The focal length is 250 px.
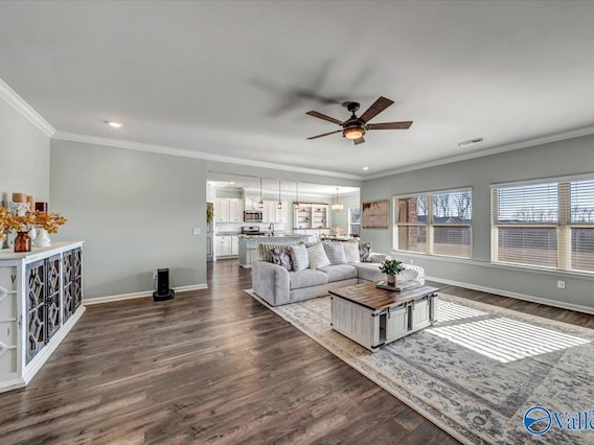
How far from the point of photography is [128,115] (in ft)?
10.7

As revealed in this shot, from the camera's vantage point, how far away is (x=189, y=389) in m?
2.07

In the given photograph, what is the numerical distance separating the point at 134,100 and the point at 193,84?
35.3 inches

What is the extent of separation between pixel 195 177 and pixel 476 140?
17.0 feet

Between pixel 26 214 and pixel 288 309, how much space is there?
3.29 metres

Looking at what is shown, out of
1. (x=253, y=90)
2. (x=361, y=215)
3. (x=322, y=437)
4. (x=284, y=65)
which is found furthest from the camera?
(x=361, y=215)

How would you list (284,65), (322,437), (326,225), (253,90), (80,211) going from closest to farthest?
(322,437) → (284,65) → (253,90) → (80,211) → (326,225)

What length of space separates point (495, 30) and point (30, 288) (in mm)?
4366

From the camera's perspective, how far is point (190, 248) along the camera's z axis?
4948 millimetres

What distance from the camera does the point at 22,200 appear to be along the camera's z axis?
2666 mm

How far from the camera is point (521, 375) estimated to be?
2.25 metres

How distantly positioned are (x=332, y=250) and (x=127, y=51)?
431 cm

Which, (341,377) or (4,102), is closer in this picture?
(341,377)

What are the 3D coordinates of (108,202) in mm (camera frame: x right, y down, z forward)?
(-3212, -346, 4228)

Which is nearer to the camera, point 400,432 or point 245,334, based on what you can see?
point 400,432

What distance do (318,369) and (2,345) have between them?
2.68 m

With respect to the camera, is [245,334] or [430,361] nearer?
[430,361]

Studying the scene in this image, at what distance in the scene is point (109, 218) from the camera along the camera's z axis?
13.9ft

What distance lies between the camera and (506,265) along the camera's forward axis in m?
4.66

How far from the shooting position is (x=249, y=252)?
763 centimetres

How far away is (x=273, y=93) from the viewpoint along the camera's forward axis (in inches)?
106

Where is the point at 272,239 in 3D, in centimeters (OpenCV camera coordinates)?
(-79, 55, 790)

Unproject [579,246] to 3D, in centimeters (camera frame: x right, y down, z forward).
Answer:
(446, 37, 392)
